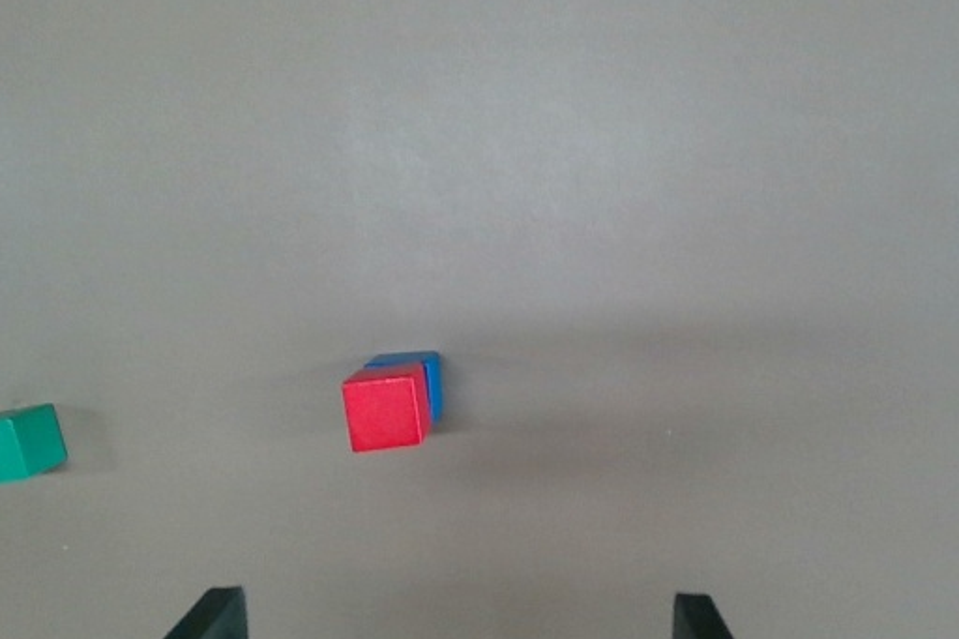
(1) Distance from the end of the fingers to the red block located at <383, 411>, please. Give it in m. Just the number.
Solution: 0.330
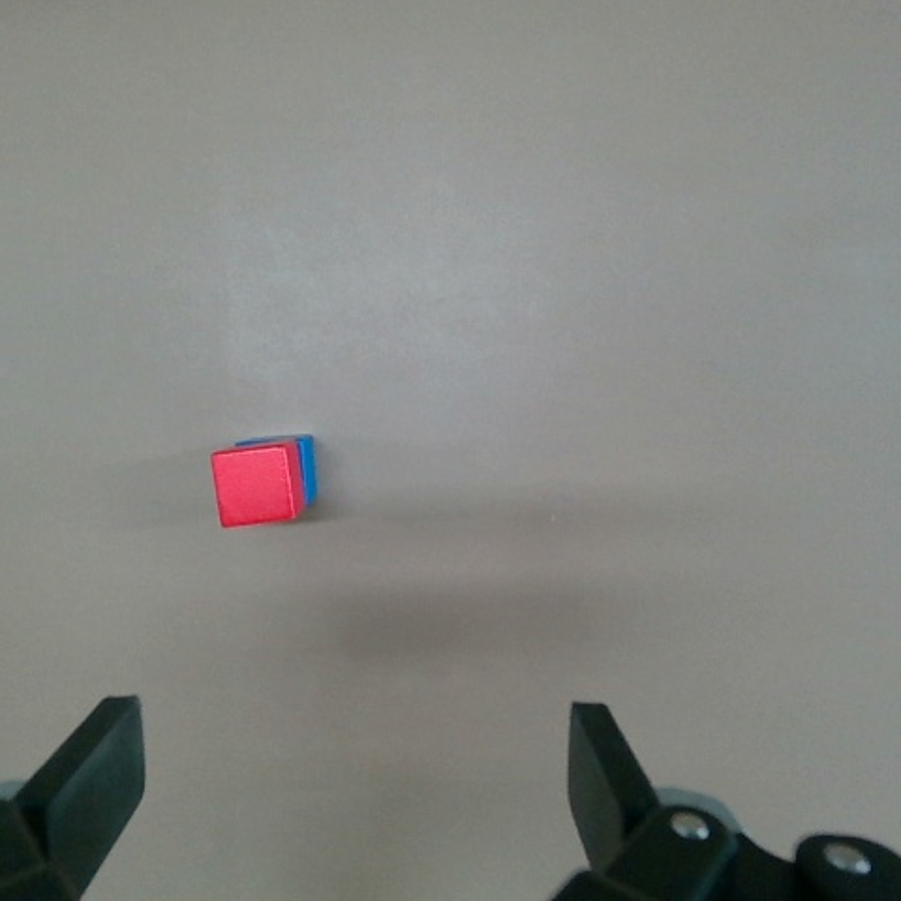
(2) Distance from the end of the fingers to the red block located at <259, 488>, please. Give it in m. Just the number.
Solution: 0.316
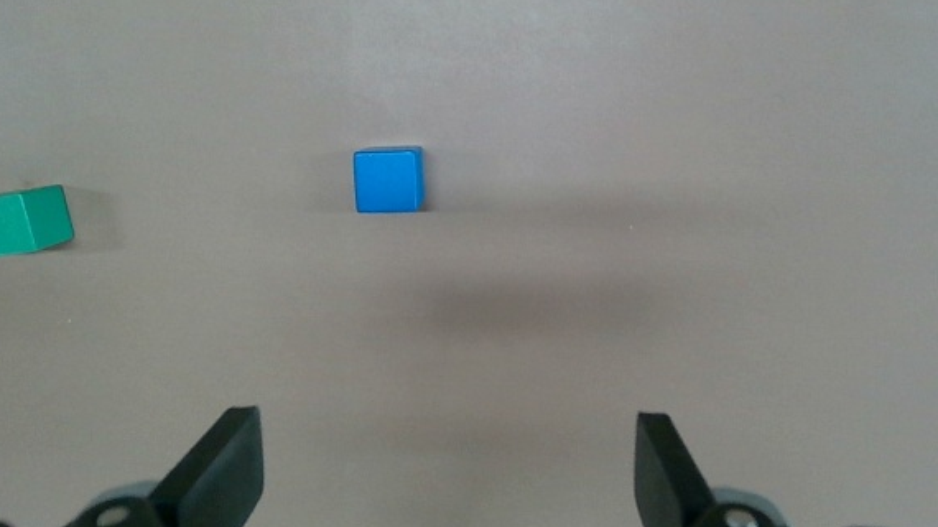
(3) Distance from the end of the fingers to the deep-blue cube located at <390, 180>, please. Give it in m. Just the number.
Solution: 0.360
